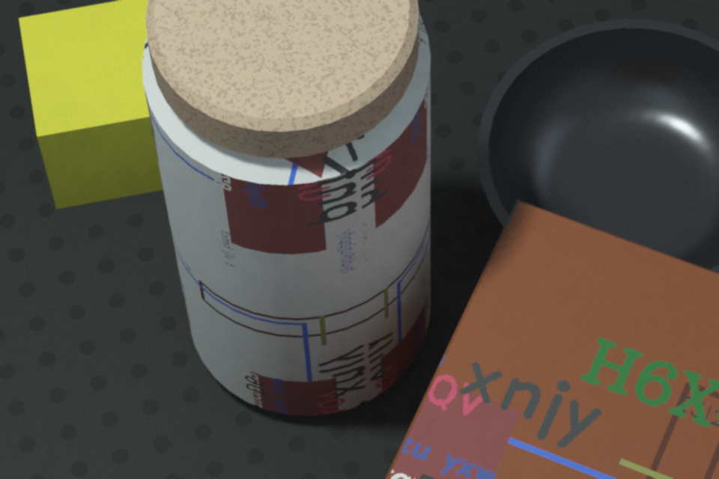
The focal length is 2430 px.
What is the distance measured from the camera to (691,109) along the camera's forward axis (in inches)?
26.55

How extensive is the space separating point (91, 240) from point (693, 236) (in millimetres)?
165

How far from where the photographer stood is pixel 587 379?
0.571 meters

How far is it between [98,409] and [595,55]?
16.8cm

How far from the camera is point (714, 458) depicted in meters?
0.560

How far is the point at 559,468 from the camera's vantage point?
560mm

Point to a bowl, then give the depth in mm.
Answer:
(613, 135), 676 mm

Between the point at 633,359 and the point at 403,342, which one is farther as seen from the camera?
the point at 403,342

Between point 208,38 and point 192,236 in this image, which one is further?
point 192,236

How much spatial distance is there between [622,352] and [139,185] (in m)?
0.162

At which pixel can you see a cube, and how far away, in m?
(91,101), 0.645 m

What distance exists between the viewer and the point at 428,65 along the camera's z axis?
54.4 cm

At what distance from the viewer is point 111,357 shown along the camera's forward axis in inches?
25.62

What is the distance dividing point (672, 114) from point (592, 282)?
4.25 inches

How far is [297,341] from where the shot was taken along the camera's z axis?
1.957 ft

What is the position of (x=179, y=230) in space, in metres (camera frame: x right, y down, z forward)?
(-0.043, -0.002, 0.579)

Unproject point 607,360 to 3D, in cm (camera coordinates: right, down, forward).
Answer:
(5.9, 2.9, 57.3)

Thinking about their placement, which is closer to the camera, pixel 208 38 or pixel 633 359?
pixel 208 38

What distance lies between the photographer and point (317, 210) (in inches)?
21.30
